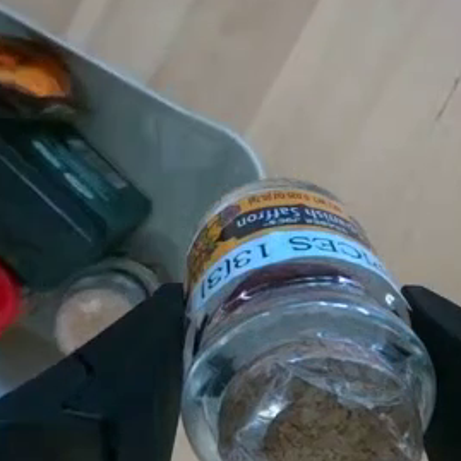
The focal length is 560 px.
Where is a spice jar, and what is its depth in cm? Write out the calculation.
Location: (309, 393)
Edge pixels: (187, 347), (422, 347)
Size in pixels = 422 - 187 = 235 px
Physical size ≈ 3.5 cm
Distance from the camera = focal length · physical size / size in pixels = 560 · 3.5 / 235 = 8.3 cm
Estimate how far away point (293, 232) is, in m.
0.10
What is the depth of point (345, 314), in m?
0.08
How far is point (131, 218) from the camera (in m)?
0.22
